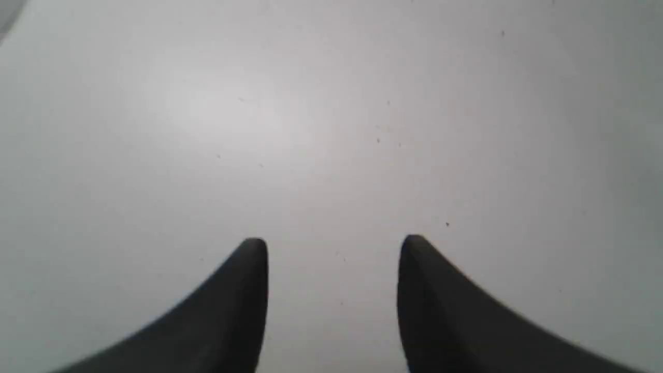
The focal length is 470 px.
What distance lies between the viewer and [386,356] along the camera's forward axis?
241 mm

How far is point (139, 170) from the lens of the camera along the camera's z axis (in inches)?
9.21

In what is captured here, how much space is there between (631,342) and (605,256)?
4.8 cm

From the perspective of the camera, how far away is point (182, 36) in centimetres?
23.5

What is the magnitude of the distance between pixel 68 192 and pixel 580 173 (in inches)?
10.49

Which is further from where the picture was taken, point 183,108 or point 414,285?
point 183,108

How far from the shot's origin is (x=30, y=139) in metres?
0.230

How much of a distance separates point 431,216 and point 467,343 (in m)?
0.182

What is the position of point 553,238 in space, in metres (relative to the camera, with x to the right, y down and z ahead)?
(0.123, 0.042, 0.253)

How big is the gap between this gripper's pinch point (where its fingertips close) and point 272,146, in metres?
0.128

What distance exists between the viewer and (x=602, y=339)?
0.252 m

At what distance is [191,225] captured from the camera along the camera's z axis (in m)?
0.236

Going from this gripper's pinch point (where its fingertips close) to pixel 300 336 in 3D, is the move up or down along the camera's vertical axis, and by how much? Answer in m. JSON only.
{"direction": "down", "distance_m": 0.061}

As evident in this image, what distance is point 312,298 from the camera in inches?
9.44

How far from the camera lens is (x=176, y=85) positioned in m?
0.235

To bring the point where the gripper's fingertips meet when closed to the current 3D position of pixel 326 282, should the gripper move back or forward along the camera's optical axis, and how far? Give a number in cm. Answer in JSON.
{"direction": "forward", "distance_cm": 11.9}

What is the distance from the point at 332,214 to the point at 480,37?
0.408 ft

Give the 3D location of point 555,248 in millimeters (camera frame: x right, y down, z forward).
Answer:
(123, 48, 253)

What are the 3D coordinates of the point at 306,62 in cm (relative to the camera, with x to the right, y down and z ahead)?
(-1.0, -5.0, 24.0)

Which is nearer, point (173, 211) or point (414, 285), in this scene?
point (414, 285)

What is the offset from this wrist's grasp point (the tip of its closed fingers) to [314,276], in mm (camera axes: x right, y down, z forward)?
(-8, 31, 119)

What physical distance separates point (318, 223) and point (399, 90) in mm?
82

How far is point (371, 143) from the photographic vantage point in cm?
24.6

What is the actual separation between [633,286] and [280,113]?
0.696 feet
